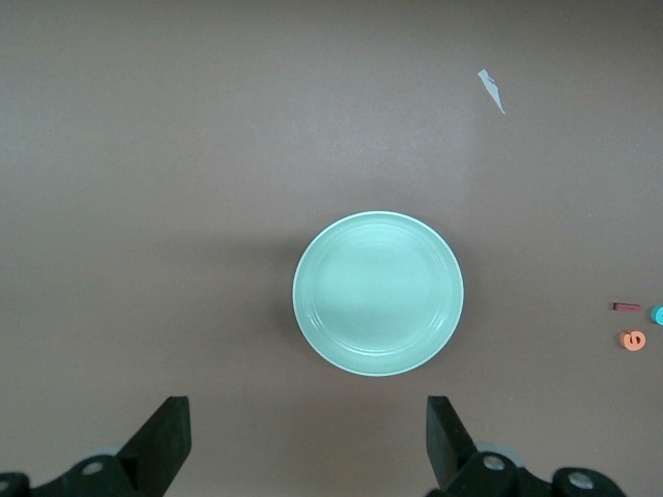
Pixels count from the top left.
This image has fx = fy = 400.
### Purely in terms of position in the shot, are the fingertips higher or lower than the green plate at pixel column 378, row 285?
The fingertips are lower in the shot.

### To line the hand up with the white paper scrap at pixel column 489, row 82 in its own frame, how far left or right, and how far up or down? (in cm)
Move the gripper 18.4 cm right and 22.8 cm up.

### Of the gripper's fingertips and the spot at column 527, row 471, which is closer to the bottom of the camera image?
The spot at column 527, row 471 is closer to the bottom edge than the gripper's fingertips.

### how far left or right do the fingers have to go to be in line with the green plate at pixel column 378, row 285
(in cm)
That's 6.3 cm right.

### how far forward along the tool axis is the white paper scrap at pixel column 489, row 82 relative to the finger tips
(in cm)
It's 30.5 cm.

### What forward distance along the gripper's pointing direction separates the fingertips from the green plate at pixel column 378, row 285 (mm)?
Roughly 320 mm.

